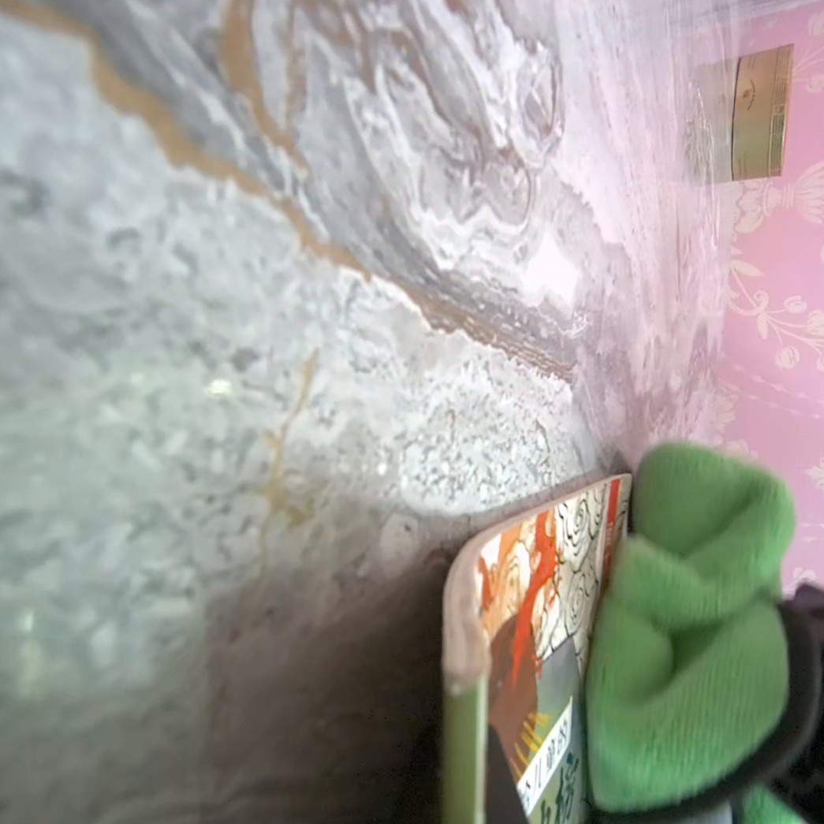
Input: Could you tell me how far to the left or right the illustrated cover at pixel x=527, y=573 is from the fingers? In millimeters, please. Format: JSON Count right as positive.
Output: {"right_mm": 15}
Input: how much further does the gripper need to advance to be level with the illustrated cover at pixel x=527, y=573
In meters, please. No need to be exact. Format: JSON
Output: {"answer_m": 0.04}
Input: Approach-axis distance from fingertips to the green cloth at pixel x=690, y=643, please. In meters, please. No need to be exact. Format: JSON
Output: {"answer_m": 0.06}
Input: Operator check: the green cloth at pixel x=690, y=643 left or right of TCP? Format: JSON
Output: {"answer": "right"}
